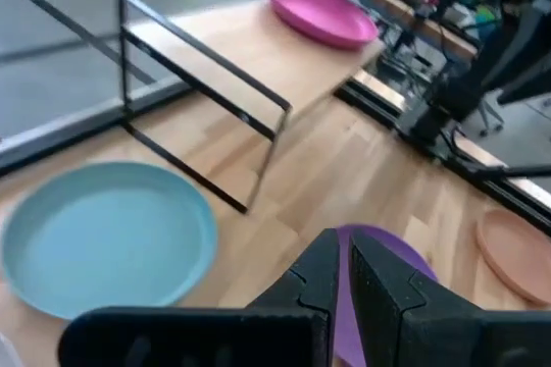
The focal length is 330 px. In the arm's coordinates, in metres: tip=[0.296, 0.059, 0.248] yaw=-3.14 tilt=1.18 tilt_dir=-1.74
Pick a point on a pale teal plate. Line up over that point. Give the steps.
Pale teal plate: at (108, 236)
Going straight down, the gripper lands: below the picture
Offset right in the picture ~ -0.142 m
Offset up in the picture ~ 0.142 m
Picture right, in the arm's axes = (cos(yaw), sin(yaw)) = (cos(-3.14), sin(-3.14)) = (-1.000, -0.002)
Picture up, in the arm's axes = (-sin(yaw), cos(yaw)) = (0.002, -1.000)
Move = offset right * picture right + offset up * picture up = -0.142 * (-1.000, -0.002) + 0.142 * (0.002, -1.000) = (0.142, -0.142) m
Goal = tip + move = (0.296, 0.059) + (0.142, -0.142) = (0.438, -0.083) m
Length of the move = sqrt(0.142**2 + (-0.142)**2) = 0.201 m
Already lined up (within 0.02 m)? 0.201 >= 0.02, so no
